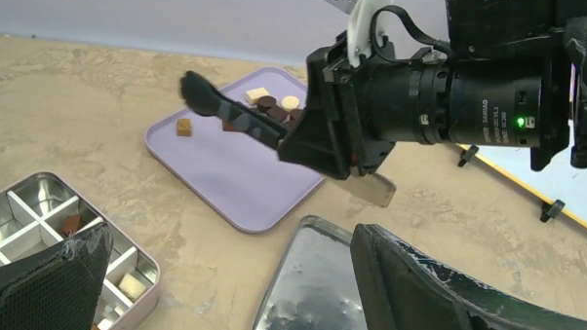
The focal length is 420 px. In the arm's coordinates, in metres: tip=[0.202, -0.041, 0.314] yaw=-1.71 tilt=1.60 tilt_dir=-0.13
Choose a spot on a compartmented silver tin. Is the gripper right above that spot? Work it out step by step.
Compartmented silver tin: at (8, 228)
Going straight down, the gripper lands: below the picture
Offset right in the picture: about -0.196 m
Offset up in the picture: about 0.162 m
Picture right, in the arm's axes = (cos(yaw), sin(yaw)) = (cos(-1.71), sin(-1.71)) = (-0.139, -0.990)
Picture up, in the arm's axes = (-sin(yaw), cos(yaw)) = (0.990, -0.139)
Move = offset right * picture right + offset up * picture up = -0.196 * (-0.139, -0.990) + 0.162 * (0.990, -0.139) = (0.188, 0.172) m
New position = tip + move = (0.202, -0.041) + (0.188, 0.172) = (0.390, 0.131) m
Distance to move = sqrt(0.188^2 + 0.172^2) = 0.255 m
Lined up (within 0.02 m)? 0.255 >= 0.02, so no
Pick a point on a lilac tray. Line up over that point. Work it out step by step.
Lilac tray: at (252, 187)
Going straight down, the gripper lands: below the picture
Offset right in the picture: about 0.061 m
Offset up in the picture: about 0.281 m
Picture right, in the arm's axes = (cos(yaw), sin(yaw)) = (cos(-1.71), sin(-1.71)) = (-0.139, -0.990)
Picture up, in the arm's axes = (-sin(yaw), cos(yaw)) = (0.990, -0.139)
Move = offset right * picture right + offset up * picture up = 0.061 * (-0.139, -0.990) + 0.281 * (0.990, -0.139) = (0.270, -0.099) m
New position = tip + move = (0.202, -0.041) + (0.270, -0.099) = (0.472, -0.140) m
Distance to move = sqrt(0.270^2 + (-0.099)^2) = 0.288 m
Lined up before the move (within 0.02 m)? 0.288 >= 0.02, so no
